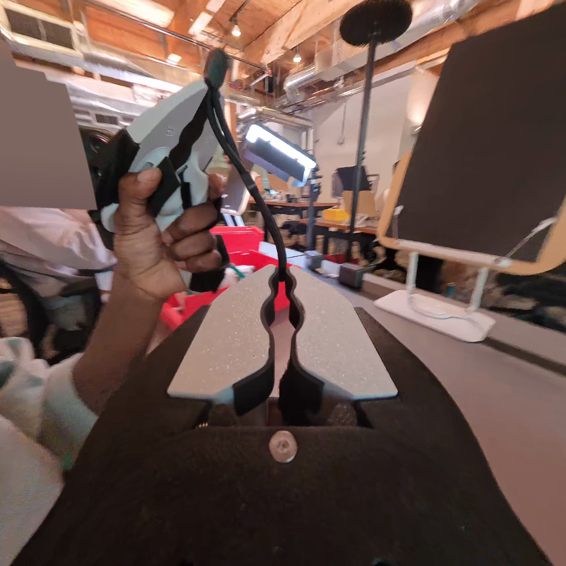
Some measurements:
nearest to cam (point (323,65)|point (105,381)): Point (105,381)
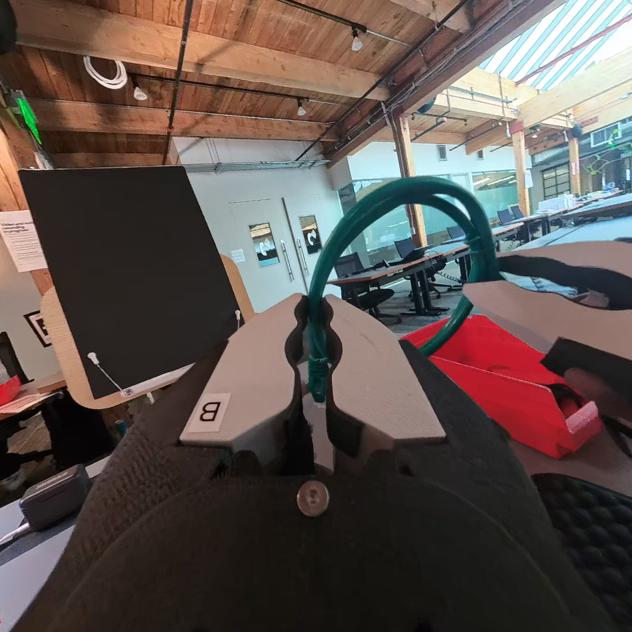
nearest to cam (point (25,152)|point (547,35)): Point (25,152)
